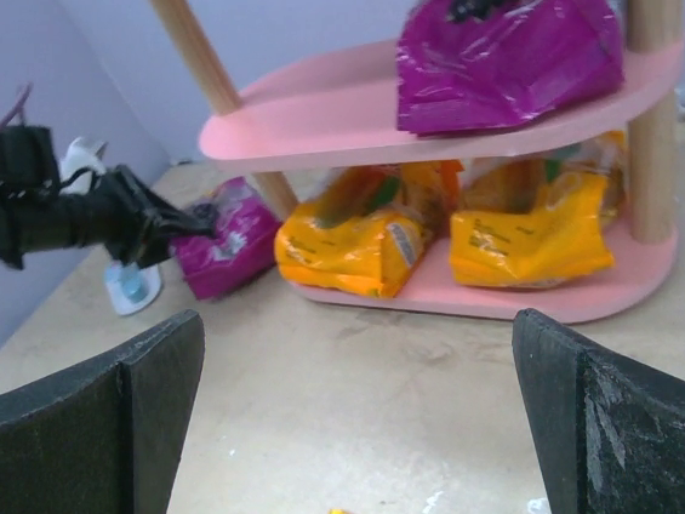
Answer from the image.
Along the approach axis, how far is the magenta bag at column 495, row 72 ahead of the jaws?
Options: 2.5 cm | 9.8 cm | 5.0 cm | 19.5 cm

19.5 cm

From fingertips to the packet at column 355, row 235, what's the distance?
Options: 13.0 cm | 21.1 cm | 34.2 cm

34.2 cm

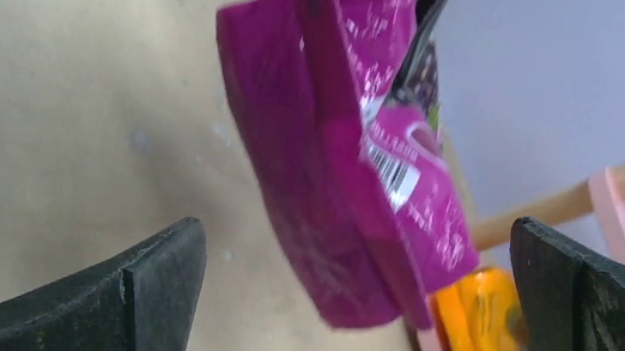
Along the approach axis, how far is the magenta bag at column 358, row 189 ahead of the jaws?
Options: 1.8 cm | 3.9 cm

1.8 cm

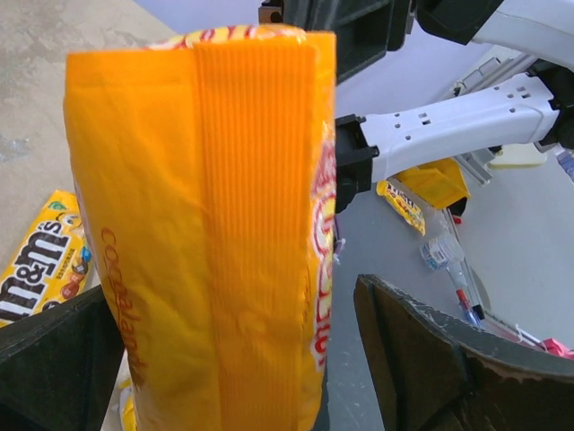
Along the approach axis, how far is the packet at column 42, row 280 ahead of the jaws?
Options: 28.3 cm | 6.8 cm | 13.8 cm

6.8 cm

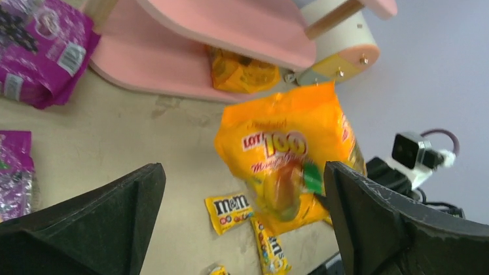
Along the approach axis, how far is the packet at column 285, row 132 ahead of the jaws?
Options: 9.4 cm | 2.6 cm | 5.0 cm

9.4 cm

